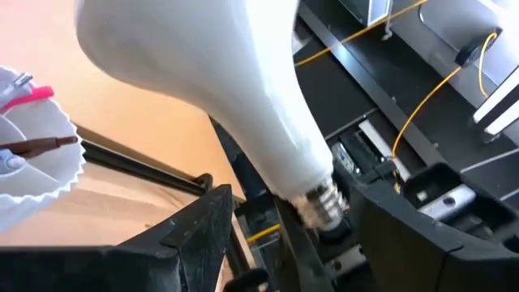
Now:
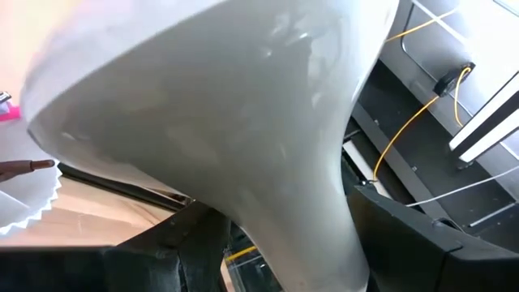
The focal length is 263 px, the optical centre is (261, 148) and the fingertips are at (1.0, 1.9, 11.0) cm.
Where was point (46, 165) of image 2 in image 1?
[71, 142]
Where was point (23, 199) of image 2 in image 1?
[53, 174]
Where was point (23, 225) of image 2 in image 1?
[54, 194]
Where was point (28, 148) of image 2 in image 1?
[54, 126]
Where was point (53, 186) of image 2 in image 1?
[78, 162]
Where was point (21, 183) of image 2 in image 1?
[49, 159]
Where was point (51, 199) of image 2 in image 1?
[78, 173]
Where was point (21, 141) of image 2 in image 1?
[46, 121]
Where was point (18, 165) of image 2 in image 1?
[44, 142]
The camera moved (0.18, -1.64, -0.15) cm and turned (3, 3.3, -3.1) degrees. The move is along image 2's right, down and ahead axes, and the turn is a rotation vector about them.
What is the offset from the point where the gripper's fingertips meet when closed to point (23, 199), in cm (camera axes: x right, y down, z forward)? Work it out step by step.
Match in image 1: (53, 174)
Lens distortion: small
Corrected for the turn = (53, 174) rotated by (-3, -3.3, 3.1) degrees = (24, 177)
Disparity in y = 177 - 199 = -22 px
Pixels from centre = 177 - 148 = 29 px
Depth = (focal length · move down - pixels from centre · move ahead) / disparity = (263 · (-1.64) - 29 · (-0.15)) / (-22) = (-431.32 - (-4.35)) / (-22) = -426.97 / (-22) = 19.4 cm
Right of the camera ≈ -17.8 cm
Down from the camera ≈ 3.8 cm
From the fingertips = (right, down, depth) - fingertips = (-17.8, 3.8, 19.4) - (1.0, 1.9, 11.0) = (-18.8, 1.9, 8.4) cm
Would the fingertips close on that exact spot? no
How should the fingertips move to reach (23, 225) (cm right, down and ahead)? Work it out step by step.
Match in image 1: (54, 194)
Lens distortion: small
Corrected for the turn = (54, 194) rotated by (-3, -3.3, 3.1) degrees = (23, 199)
Disparity in y = 199 - 225 = -26 px
Pixels from centre = 199 - 148 = 51 px
Depth = (focal length · move down - pixels from centre · move ahead) / disparity = (263 · (-1.64) - 51 · (-0.15)) / (-26) = (-431.32 - (-7.65)) / (-26) = -423.67 / (-26) = 16.3 cm
Right of the camera ≈ -15.0 cm
Down from the camera ≈ 4.8 cm
From the fingertips = (right, down, depth) - fingertips = (-15.0, 4.8, 16.3) - (1.0, 1.9, 11.0) = (-16.0, 2.9, 5.3) cm
Would the fingertips close on that exact spot? no
